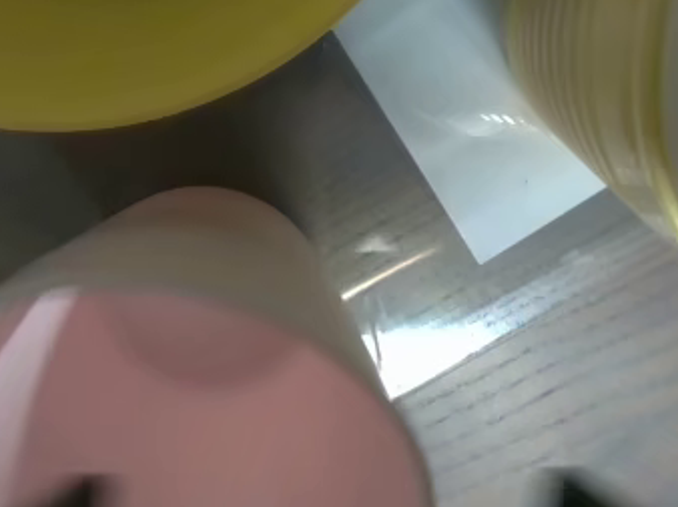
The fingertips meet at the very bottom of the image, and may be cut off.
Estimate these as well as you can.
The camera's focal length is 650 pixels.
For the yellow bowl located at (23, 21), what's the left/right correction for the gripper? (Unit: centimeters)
left 4.8 cm
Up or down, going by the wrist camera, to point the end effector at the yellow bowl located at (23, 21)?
up
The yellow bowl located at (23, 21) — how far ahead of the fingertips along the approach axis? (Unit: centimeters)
approximately 4.7 cm
